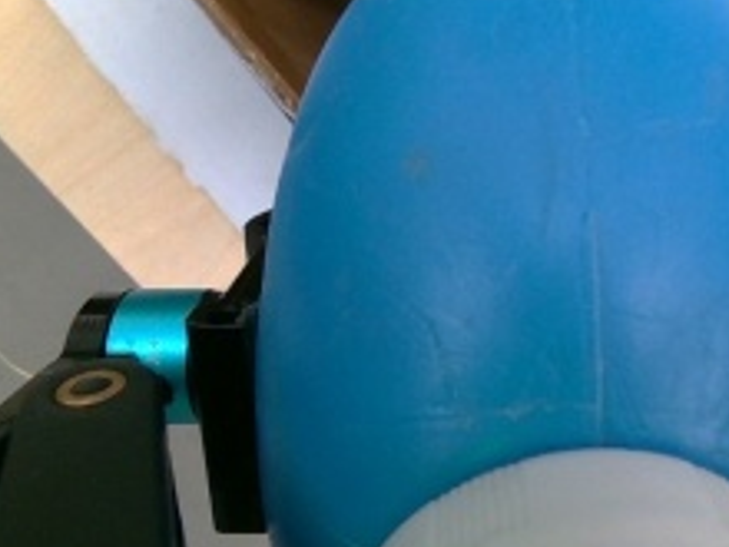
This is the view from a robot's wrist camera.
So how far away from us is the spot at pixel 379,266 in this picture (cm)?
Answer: I'd say 7.0 cm.
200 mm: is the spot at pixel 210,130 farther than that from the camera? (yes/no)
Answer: yes
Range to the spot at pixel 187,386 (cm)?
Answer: Approximately 8.9 cm.
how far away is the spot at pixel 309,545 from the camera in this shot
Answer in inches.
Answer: 2.9 in or so.
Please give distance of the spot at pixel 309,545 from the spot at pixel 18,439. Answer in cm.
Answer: That's roughly 2.9 cm.
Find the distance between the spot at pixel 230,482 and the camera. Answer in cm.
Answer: Maybe 9.0 cm.
